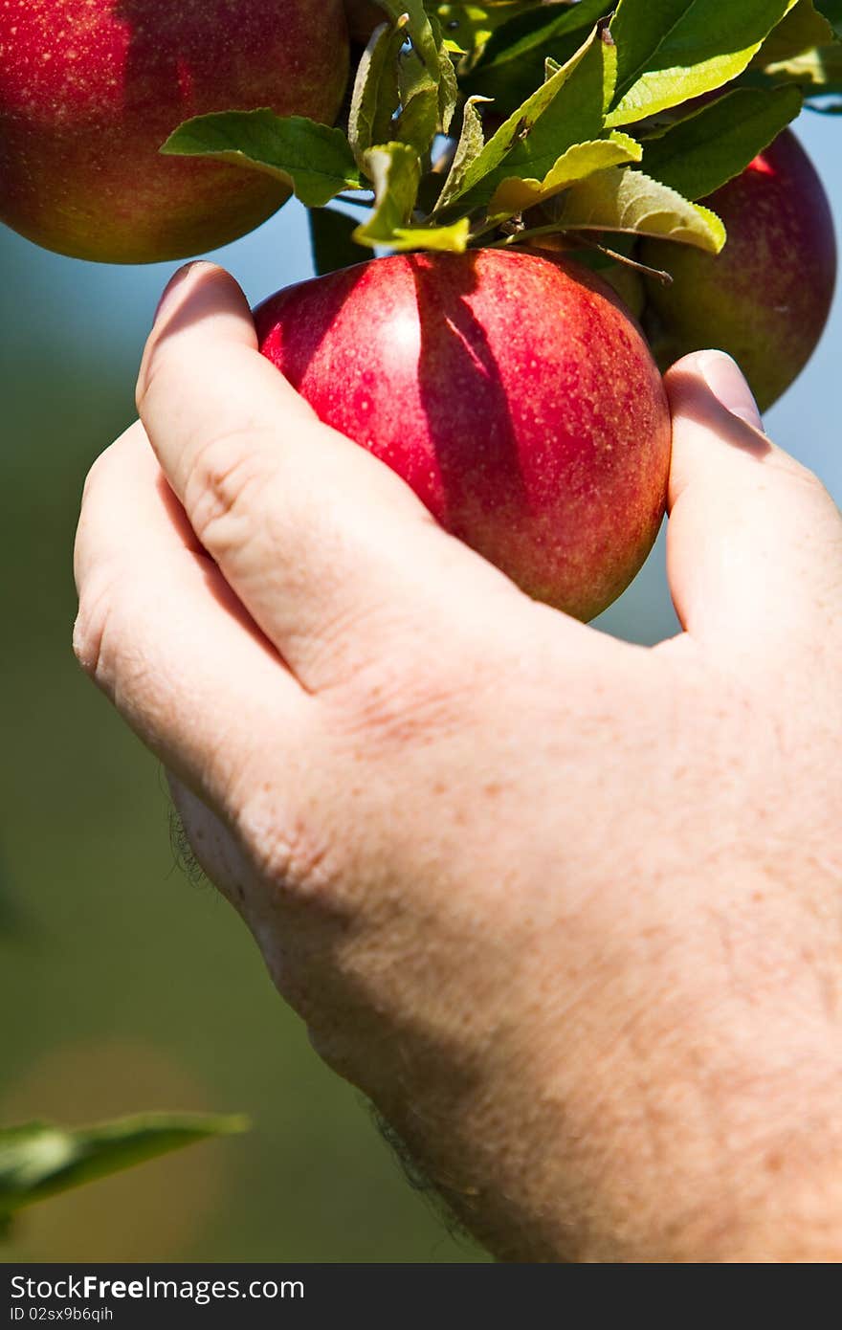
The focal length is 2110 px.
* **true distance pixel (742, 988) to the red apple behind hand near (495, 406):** 11 cm
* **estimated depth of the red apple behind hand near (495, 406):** 36 cm
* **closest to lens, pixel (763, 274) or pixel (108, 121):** pixel (108, 121)
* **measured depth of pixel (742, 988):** 32 cm
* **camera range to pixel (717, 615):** 35 cm
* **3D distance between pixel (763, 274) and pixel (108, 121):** 14 cm
